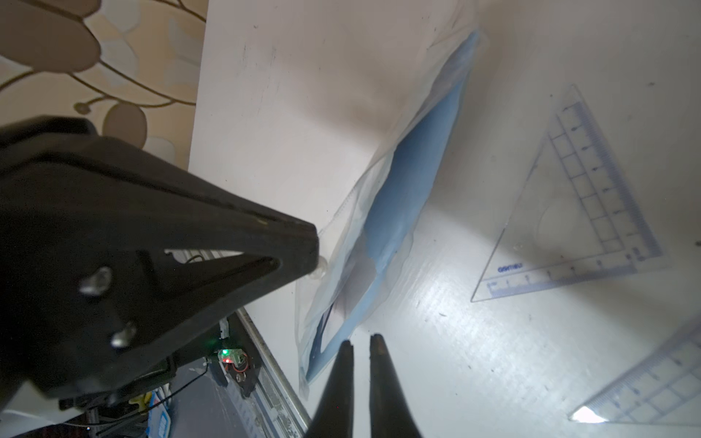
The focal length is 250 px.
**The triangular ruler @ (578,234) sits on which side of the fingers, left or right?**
right

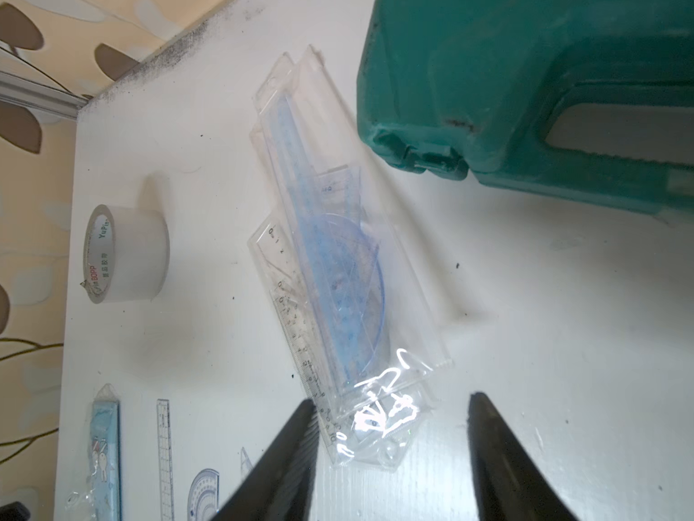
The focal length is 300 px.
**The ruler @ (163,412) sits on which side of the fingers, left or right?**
left

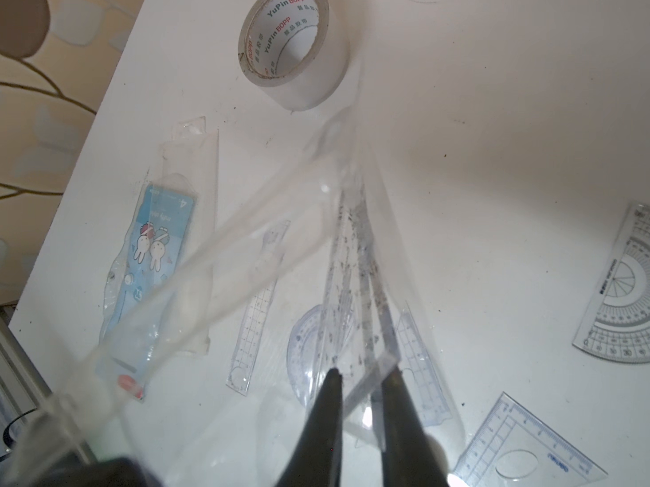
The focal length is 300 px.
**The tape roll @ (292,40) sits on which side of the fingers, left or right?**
left

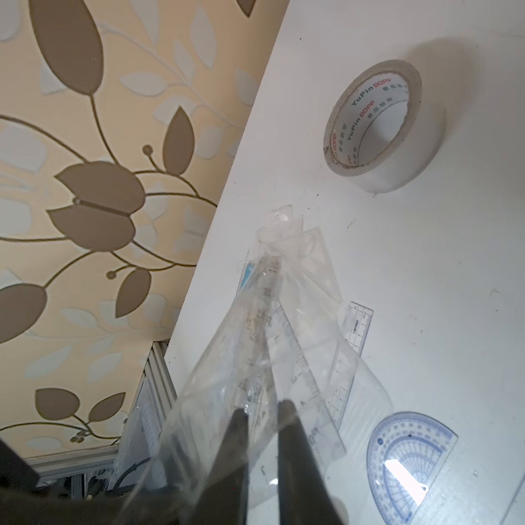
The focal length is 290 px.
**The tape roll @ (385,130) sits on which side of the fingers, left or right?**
right

